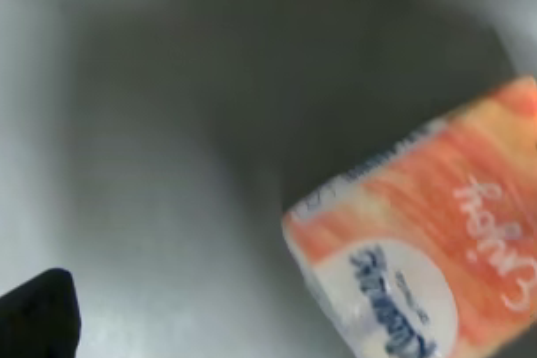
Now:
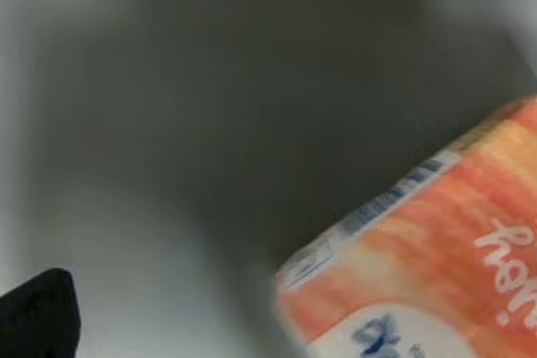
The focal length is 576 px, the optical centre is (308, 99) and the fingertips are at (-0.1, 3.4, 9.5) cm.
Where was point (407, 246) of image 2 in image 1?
[398, 192]
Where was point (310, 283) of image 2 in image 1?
[316, 217]
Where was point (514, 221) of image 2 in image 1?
[487, 179]
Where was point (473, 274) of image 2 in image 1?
[450, 218]
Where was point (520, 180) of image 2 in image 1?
[494, 147]
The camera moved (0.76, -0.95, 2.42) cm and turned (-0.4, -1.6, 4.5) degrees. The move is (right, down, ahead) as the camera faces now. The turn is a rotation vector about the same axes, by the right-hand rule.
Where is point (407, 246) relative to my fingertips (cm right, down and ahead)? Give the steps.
Same point in image 1: (398, 192)
Lens distortion: small
With the camera's turn undone = (398, 192) rotated by (0.4, 1.6, -4.5) degrees = (421, 180)
Parallax in y = 180 - 246 = -66 px
Pixels from centre = 180 - 99 = 81 px
Depth = (focal length × move down - pixels from centre × move ahead) / parallax = (576 × (-0.95) - 81 × 2.42) / (-66) = (-547.2 - 196.02) / (-66) = -743.22 / (-66) = 11.3 cm
Right of the camera = (x - centre x) × depth / focal length = (407 - 308) × 11.3 / 576 = 1.9 cm
Down from the camera = (y - centre y) × depth / focal length = (246 - 99) × 11.3 / 576 = 2.9 cm
Offset = (right, down, depth) - fingertips = (1.9, 2.9, 11.3) - (-0.1, 3.4, 9.5) = (2.0, -0.5, 1.8) cm
Would the fingertips close on that exact spot? no
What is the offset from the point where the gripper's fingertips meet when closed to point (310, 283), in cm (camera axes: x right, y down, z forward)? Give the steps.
Same point in image 1: (316, 217)
Lens distortion: small
With the camera's turn undone = (316, 217) rotated by (0.4, 1.6, -4.5) degrees = (341, 211)
Parallax in y = 211 - 283 = -72 px
Pixels from centre = 211 - 99 = 112 px
Depth = (focal length × move down - pixels from centre × move ahead) / parallax = (576 × (-0.95) - 112 × 2.42) / (-72) = (-547.2 - 271.04) / (-72) = -818.24 / (-72) = 11.4 cm
Right of the camera = (x - centre x) × depth / focal length = (310 - 308) × 11.4 / 576 = 0.0 cm
Down from the camera = (y - centre y) × depth / focal length = (283 - 99) × 11.4 / 576 = 3.6 cm
Offset = (right, down, depth) - fingertips = (0.0, 3.6, 11.4) - (-0.1, 3.4, 9.5) = (0.1, 0.2, 1.9) cm
Would the fingertips close on that exact spot? no
